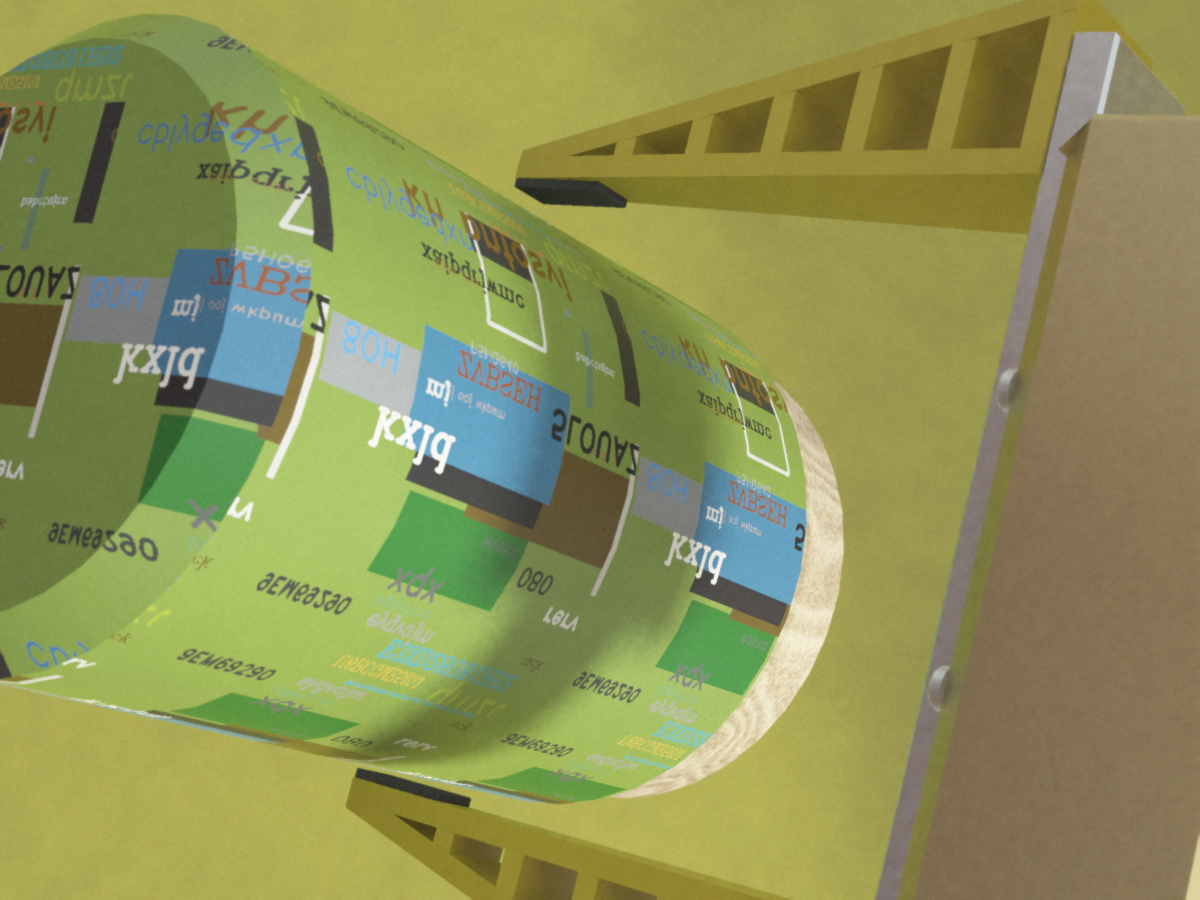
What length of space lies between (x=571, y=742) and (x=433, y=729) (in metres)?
0.026

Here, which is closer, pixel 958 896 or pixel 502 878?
pixel 958 896

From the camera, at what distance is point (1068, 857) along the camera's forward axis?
0.677 ft

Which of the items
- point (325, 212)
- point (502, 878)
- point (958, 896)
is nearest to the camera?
point (958, 896)

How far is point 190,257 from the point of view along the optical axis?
0.771ft

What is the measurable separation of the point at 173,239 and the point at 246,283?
0.045ft

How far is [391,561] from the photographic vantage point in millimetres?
250

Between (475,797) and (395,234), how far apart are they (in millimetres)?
1227

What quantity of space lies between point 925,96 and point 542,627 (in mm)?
86

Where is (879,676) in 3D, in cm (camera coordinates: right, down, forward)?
(20.0, 16.2, 147.5)

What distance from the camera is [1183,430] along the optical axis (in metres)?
0.211

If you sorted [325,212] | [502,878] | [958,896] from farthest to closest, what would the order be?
1. [502,878]
2. [325,212]
3. [958,896]

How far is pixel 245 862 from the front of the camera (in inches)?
56.09

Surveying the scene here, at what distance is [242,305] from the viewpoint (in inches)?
9.03

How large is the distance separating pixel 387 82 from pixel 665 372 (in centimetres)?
135.9

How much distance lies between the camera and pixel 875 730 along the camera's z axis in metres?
1.463

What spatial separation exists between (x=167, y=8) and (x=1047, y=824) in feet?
4.988

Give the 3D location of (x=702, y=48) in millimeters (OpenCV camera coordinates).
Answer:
(81, -316, 1628)

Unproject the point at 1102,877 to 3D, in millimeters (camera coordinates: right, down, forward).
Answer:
(50, 42, 204)

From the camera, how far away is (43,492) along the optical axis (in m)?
0.239

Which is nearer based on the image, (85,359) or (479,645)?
(85,359)

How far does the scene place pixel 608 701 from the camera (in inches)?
11.62

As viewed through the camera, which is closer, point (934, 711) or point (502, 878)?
point (934, 711)
